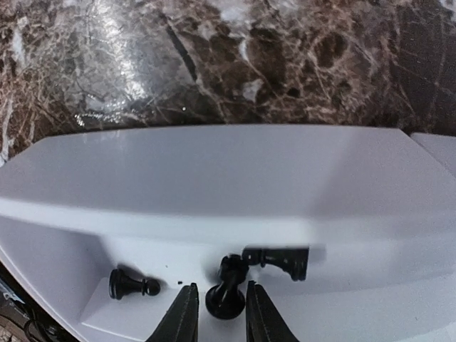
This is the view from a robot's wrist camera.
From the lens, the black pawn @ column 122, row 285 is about 10.2 centimetres away.
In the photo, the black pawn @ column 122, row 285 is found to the left of the gripper.
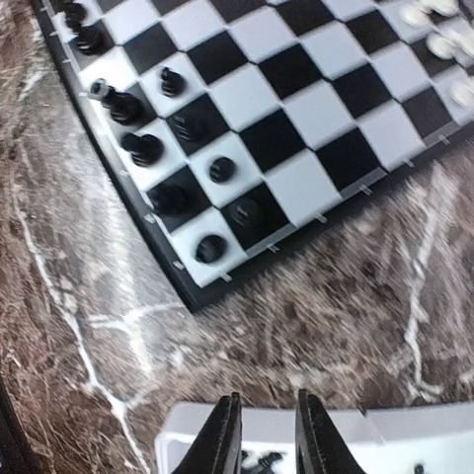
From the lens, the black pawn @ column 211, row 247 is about 18.9 centimetres away.
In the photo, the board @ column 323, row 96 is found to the right of the gripper.
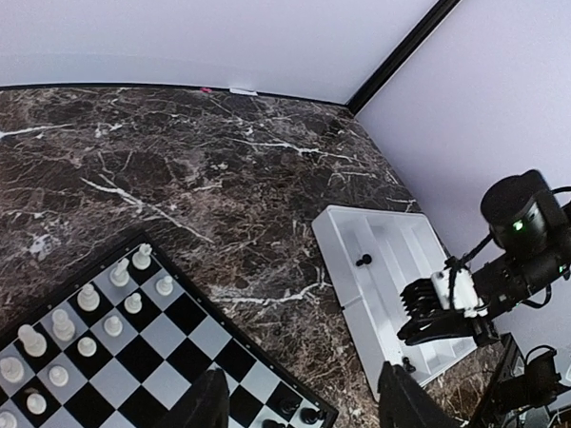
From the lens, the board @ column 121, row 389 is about 20.9 centimetres away.
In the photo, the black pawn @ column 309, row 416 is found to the right of the gripper.
